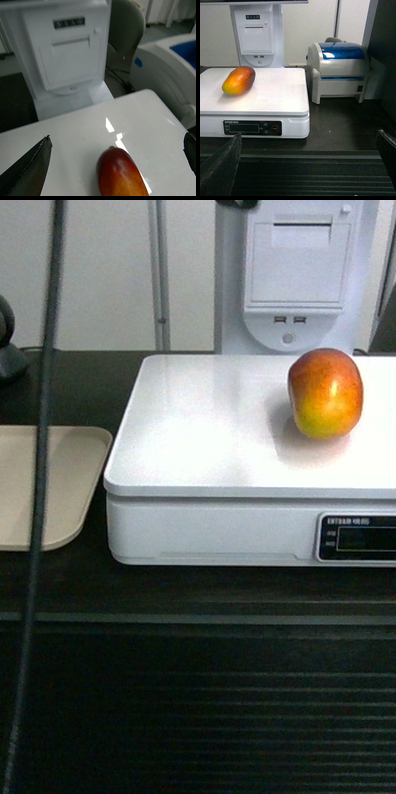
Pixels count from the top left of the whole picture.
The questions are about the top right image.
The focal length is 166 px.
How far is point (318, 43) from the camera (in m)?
0.555
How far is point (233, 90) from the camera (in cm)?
38.9
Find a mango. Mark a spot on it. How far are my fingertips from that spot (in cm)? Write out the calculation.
Where the fingertips would meet: at (306, 139), depth ≈ 10.1 cm
Mango: at (238, 80), depth ≈ 39.6 cm
Ahead = object depth - fingertip depth = 39.6 - 10.1 = 29.5 cm
Right of the fingertips ≈ -13.4 cm
Down from the fingertips ≈ -7.4 cm
Distance = sqrt(ahead^2 + right^2 + down^2) = sqrt(29.5^2 + (-13.4)^2 + (-7.4)^2) = 33.2 cm
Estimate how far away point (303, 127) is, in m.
0.379
